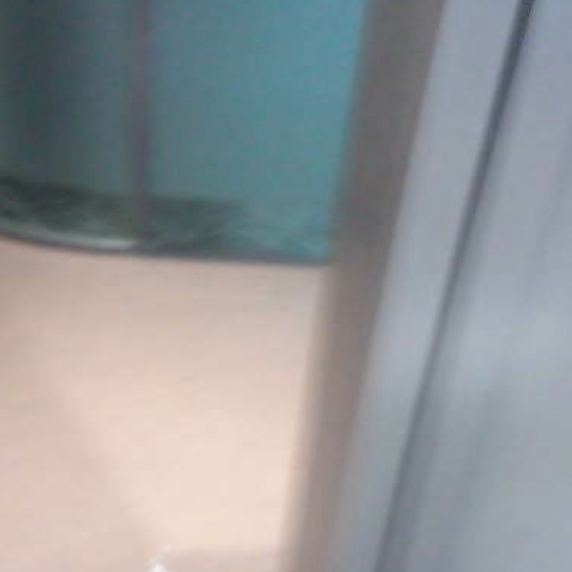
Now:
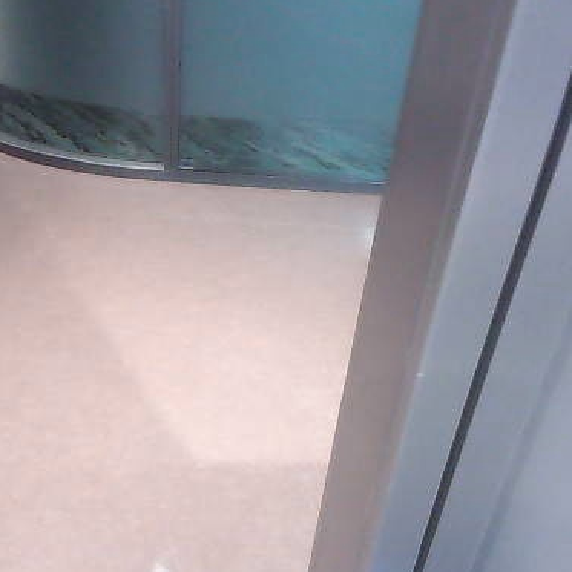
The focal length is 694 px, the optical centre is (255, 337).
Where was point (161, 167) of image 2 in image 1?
[129, 245]
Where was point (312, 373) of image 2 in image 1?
[277, 454]
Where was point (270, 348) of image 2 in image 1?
[237, 429]
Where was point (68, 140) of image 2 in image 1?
[37, 217]
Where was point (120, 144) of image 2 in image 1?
[89, 222]
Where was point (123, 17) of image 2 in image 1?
[93, 105]
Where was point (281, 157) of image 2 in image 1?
[245, 232]
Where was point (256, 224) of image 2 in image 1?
[223, 300]
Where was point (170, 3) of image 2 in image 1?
[139, 93]
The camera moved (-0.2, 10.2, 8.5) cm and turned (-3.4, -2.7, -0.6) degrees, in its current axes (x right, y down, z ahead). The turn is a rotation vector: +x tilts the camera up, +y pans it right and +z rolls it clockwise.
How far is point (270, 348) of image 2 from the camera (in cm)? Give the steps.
Match in image 1: (237, 429)
Lens distortion: small
With the camera's turn undone = (237, 429) rotated by (3.4, 2.7, 0.6) degrees = (269, 387)
Parallax in y = 387 - 348 = 39 px
Pixels from centre = 387 - 337 = 50 px
Depth = (focal length · move down - pixels from centre · move ahead) / parallax = (694 · 10.2 - 50 · 8.5) / 39 = (7078.8 - 425) / 39 = 6653.8 / 39 = 170.6 cm
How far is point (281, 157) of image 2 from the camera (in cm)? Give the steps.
Match in image 1: (245, 232)
Lens distortion: small
With the camera's turn undone = (245, 232) rotated by (3.4, 2.7, 0.6) degrees = (279, 189)
Parallax in y = 189 - 157 = 32 px
Pixels from centre = 189 - 337 = -148 px
Depth = (focal length · move down - pixels from centre · move ahead) / parallax = (694 · 10.2 - (-148) · 8.5) / 32 = (7078.8 - (-1258)) / 32 = 8336.8 / 32 = 260.5 cm
